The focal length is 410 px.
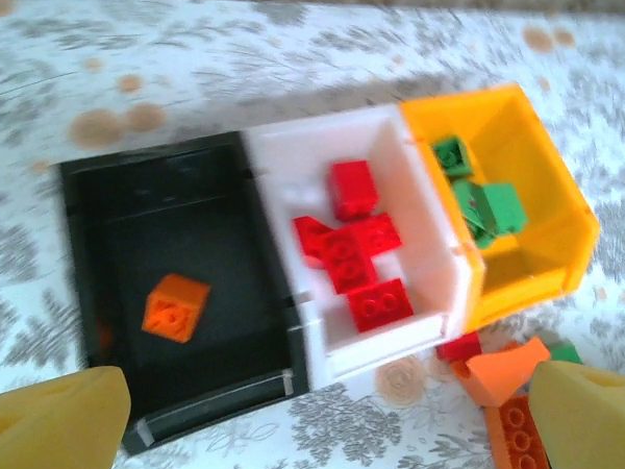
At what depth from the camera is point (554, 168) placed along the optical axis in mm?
320

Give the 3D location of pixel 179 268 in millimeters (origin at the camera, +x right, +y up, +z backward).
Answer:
(-103, -26, -316)

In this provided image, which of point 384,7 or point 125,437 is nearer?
point 125,437

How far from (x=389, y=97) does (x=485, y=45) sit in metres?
0.156

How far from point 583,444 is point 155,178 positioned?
0.277m

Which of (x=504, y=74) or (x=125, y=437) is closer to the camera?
(x=125, y=437)

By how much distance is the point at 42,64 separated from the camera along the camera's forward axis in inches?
14.20

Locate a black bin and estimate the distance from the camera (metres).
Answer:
[78,256], 0.234 metres

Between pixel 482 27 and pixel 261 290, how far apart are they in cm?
40.8

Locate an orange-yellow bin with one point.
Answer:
(540,257)

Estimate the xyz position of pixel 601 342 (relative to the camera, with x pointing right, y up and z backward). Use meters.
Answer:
(0.261, -0.097, -0.358)

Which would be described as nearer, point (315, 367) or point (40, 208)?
point (315, 367)

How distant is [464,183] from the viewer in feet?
1.144

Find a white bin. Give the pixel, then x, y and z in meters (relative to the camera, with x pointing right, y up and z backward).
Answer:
(405, 337), at (0.067, -0.073, -0.288)

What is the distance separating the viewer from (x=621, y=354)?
35.7 cm

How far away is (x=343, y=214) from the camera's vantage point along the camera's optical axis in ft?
1.106

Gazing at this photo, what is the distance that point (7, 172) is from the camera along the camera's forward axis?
32.3cm

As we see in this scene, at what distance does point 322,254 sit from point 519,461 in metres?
0.208

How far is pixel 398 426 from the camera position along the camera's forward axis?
0.305 m

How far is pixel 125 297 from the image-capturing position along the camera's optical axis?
302 millimetres
